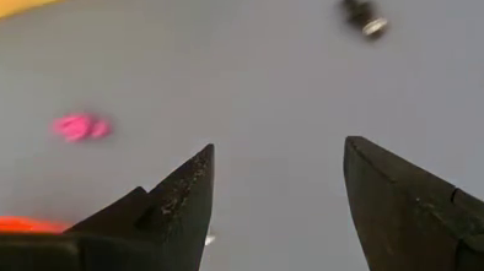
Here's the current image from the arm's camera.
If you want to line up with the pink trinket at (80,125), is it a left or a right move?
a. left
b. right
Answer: a
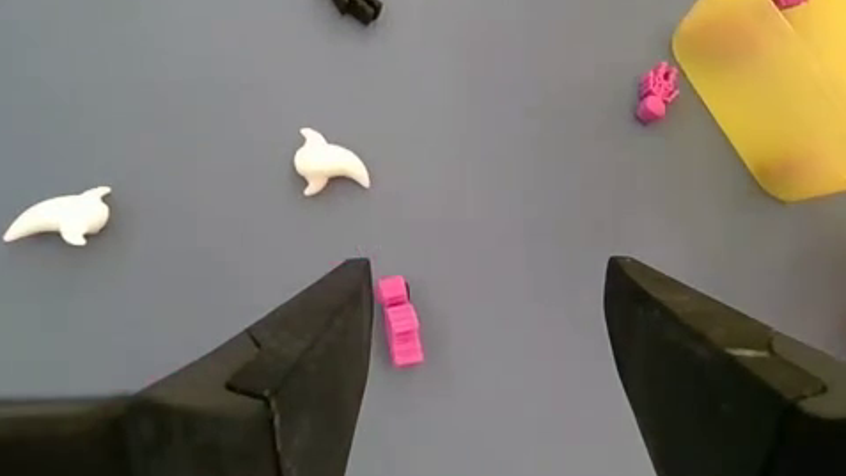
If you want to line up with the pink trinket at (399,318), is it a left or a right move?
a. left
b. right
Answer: a
